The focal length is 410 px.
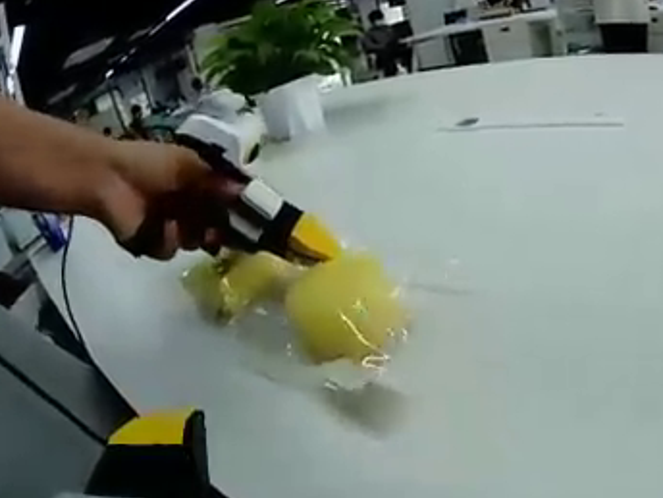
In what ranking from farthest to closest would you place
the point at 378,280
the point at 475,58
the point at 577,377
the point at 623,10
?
the point at 475,58 > the point at 623,10 > the point at 378,280 > the point at 577,377

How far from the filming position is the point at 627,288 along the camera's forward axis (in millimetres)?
213

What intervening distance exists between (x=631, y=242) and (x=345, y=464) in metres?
0.256

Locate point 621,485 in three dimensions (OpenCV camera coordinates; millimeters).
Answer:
(119, 110, 123)

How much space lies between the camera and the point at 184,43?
5795mm

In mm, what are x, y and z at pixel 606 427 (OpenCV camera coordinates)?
(127, 91, 151)

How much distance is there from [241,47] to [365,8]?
540.7 centimetres

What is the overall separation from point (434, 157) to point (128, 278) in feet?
1.614

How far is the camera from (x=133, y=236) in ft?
1.017

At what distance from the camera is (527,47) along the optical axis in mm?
2526

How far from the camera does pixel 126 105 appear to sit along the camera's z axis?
5.499 metres

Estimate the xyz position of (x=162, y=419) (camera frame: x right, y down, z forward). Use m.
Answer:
(-0.050, 0.046, 0.101)

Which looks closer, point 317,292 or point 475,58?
point 317,292

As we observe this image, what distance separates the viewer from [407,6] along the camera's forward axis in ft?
15.667

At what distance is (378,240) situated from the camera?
39.1cm

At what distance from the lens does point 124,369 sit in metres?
0.371

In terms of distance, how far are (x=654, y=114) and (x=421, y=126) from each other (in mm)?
388

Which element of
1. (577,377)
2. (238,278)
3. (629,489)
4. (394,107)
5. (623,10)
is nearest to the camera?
(629,489)

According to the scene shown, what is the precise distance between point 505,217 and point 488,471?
241 mm

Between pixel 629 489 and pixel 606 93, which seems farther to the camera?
pixel 606 93

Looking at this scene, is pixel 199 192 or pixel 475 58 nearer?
pixel 199 192

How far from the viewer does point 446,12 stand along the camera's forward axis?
4.476 meters

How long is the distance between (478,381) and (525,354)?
3.3cm
